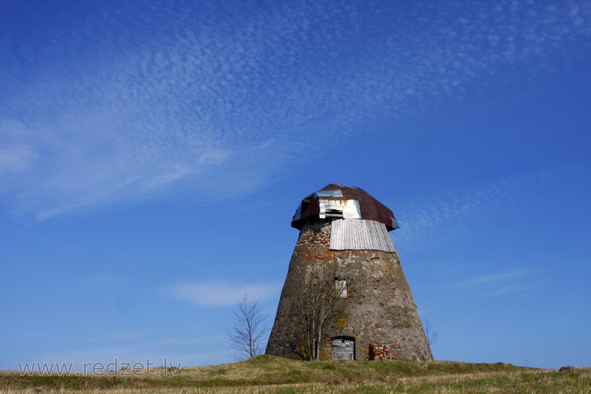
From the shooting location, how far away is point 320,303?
24984 millimetres

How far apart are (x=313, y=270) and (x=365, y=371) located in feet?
25.2

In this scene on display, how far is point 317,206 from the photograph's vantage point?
27922 mm

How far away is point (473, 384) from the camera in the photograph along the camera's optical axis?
12.8 m

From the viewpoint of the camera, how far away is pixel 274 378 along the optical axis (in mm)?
18031

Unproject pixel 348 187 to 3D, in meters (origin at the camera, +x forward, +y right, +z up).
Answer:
(29.33, 2.91, 0.52)

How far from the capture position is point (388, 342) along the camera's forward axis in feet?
80.6

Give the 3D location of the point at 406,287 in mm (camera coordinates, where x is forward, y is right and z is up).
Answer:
(27422, 5694, -4677)

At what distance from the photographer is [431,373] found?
2073 centimetres

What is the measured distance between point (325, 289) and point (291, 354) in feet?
11.4

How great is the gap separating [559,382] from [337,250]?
14.9 metres

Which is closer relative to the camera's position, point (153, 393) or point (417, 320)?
point (153, 393)

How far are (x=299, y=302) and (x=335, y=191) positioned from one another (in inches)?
248

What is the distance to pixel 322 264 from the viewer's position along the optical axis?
26656mm

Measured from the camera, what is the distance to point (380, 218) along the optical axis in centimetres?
2877

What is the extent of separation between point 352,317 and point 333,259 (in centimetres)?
312

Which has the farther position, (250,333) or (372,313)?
(250,333)

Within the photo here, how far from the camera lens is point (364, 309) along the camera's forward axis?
82.3ft

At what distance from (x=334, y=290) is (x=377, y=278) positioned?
88.7 inches

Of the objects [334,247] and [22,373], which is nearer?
[22,373]

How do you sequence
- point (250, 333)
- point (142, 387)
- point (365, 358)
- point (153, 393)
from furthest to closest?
point (250, 333), point (365, 358), point (142, 387), point (153, 393)

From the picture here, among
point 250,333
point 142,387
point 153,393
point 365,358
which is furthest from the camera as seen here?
point 250,333

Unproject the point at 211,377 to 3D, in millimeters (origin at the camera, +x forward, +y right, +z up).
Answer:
(17656, -2767, -5964)
